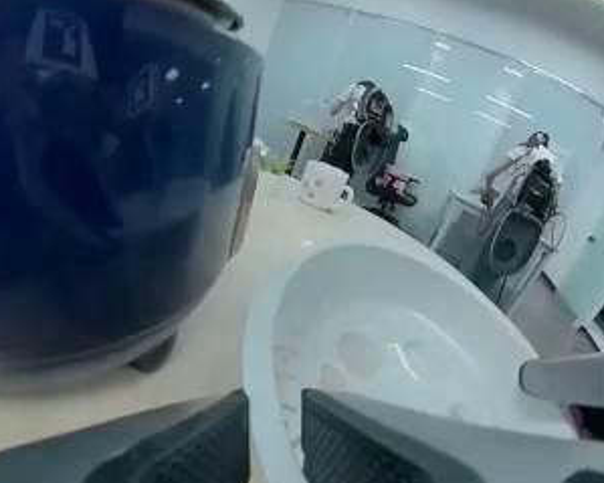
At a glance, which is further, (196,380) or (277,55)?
(277,55)

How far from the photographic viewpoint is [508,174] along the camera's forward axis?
229.6cm

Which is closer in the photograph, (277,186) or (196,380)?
(196,380)

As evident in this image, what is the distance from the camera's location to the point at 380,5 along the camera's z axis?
3244 millimetres

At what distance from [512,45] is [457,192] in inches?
82.40

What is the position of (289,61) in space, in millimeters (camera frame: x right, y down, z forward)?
(-132, -2532, 3915)

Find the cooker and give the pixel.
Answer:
[37,176]

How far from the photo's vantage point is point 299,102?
9.979 ft

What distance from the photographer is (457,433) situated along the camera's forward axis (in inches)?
2.66

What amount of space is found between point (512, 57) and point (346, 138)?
7.666 ft

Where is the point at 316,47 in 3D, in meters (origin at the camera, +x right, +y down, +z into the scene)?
(0.233, -2.618, 3.716)

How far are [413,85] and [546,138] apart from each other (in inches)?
67.71

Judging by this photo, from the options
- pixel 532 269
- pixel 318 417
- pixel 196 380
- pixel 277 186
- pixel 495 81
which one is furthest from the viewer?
pixel 495 81

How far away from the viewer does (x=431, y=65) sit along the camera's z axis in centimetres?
323.2

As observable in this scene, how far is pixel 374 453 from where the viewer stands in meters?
0.069

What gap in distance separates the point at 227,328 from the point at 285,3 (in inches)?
193.14

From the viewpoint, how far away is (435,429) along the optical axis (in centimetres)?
7.0

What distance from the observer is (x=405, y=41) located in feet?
10.717
